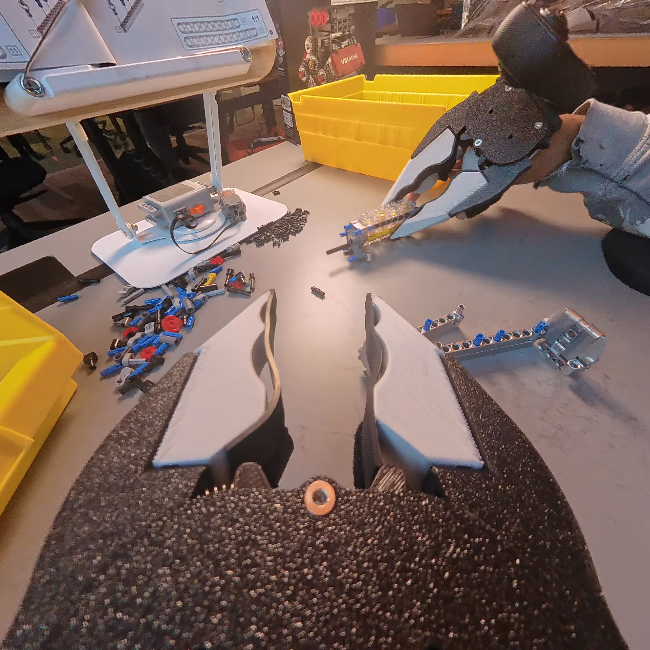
pixel (341, 89) depth estimate	20.8 in.
range pixel (90, 37) to pixel (249, 122)	83.7 in.
pixel (90, 37) depth	7.9 in.
camera range to pixel (352, 245)	11.5 in.
